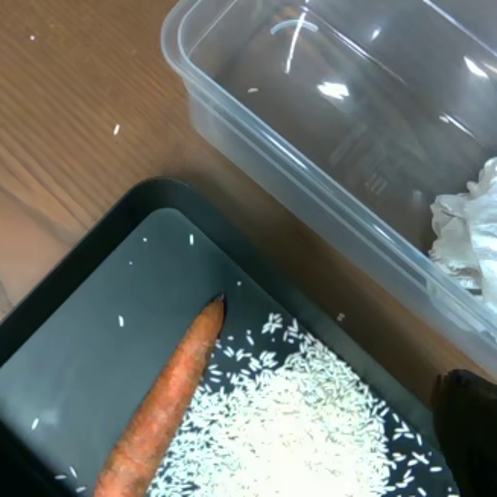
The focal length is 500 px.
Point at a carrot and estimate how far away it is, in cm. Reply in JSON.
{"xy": [140, 450], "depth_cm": 26.3}
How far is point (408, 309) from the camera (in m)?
0.30
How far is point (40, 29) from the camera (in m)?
0.32
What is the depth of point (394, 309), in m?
0.30
